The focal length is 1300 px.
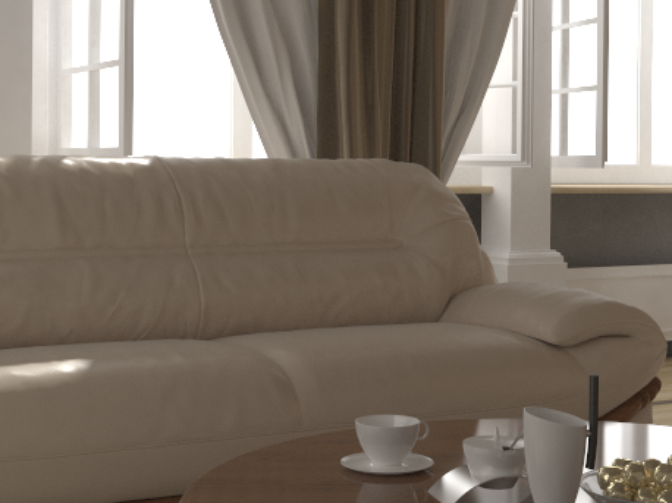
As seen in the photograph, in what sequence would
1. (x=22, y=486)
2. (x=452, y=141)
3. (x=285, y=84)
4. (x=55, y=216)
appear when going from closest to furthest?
(x=22, y=486) < (x=55, y=216) < (x=285, y=84) < (x=452, y=141)

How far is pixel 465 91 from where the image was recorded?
4.62m

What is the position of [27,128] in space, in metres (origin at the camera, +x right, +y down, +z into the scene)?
(-0.99, -0.40, 4.19)

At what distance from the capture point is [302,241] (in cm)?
342

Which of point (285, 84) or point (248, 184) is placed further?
point (285, 84)

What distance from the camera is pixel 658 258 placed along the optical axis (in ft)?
19.8

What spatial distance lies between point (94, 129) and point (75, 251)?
139cm

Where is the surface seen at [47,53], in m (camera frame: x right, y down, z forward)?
(-1.01, -0.70, 4.58)

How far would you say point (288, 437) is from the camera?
273 centimetres

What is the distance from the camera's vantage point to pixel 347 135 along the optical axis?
4182 mm

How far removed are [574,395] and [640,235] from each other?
9.94ft

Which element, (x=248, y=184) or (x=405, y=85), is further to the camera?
(x=405, y=85)

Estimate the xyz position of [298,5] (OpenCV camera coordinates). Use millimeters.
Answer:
(-122, -806, 4219)

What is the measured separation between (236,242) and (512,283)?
76 centimetres

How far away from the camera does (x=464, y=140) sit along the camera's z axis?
15.1 ft

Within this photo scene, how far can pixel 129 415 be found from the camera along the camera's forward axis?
8.42ft

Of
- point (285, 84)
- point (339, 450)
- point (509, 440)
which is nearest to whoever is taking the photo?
point (509, 440)

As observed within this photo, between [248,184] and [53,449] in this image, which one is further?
[248,184]

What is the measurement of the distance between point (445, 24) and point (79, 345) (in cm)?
202

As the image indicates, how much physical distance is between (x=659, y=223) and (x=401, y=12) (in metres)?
2.20

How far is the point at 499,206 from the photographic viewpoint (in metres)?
5.21

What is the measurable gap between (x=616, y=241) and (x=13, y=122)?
9.55ft

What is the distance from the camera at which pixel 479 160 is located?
5.09 m
